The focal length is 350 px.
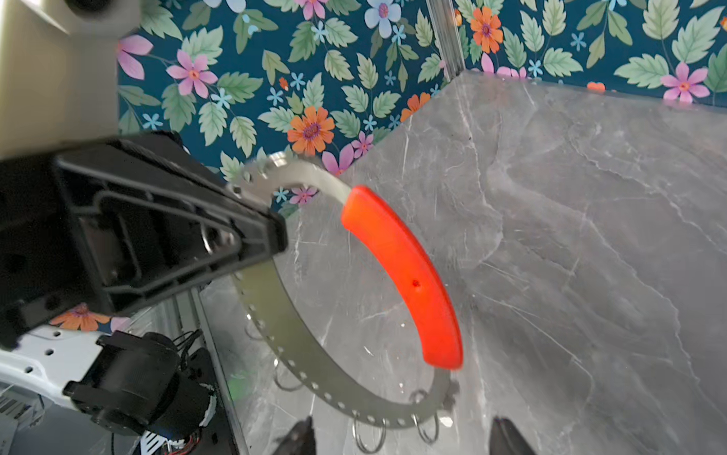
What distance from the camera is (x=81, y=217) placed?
0.142 meters

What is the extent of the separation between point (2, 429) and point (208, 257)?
2.423 ft

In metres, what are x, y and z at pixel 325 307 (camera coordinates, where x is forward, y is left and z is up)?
(0.502, 0.050, -0.108)

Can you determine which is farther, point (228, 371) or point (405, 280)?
point (228, 371)

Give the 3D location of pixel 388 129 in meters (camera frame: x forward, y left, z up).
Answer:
(0.835, -0.065, 0.220)

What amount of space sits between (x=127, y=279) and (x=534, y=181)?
481 millimetres

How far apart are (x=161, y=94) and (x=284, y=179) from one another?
0.587 metres

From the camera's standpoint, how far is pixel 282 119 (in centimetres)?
71.3

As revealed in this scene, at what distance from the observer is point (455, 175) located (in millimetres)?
563

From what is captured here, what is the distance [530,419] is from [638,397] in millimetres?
92

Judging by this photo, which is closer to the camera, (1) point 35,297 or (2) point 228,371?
(1) point 35,297

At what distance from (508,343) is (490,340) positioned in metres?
0.019

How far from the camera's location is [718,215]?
0.334 metres

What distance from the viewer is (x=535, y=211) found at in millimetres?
446

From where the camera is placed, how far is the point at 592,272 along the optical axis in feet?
1.171

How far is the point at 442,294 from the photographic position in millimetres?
128

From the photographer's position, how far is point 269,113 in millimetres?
697

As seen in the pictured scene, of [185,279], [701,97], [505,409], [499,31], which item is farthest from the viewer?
[499,31]

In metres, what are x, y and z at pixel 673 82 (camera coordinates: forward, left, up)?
(0.471, -0.459, 0.202)

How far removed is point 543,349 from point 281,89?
61.2 centimetres

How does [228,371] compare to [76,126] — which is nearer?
[76,126]

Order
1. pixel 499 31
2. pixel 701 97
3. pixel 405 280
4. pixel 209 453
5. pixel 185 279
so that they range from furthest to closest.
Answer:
pixel 499 31
pixel 701 97
pixel 209 453
pixel 185 279
pixel 405 280

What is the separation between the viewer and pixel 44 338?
1.238 feet
